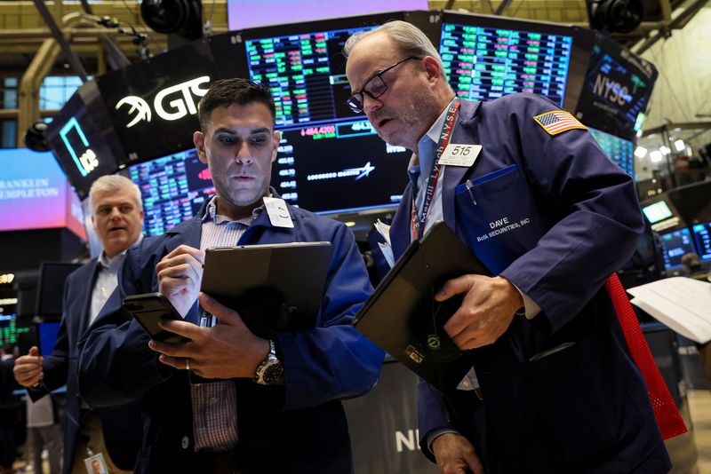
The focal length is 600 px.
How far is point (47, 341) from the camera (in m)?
4.383
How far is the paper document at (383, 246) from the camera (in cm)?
208.7
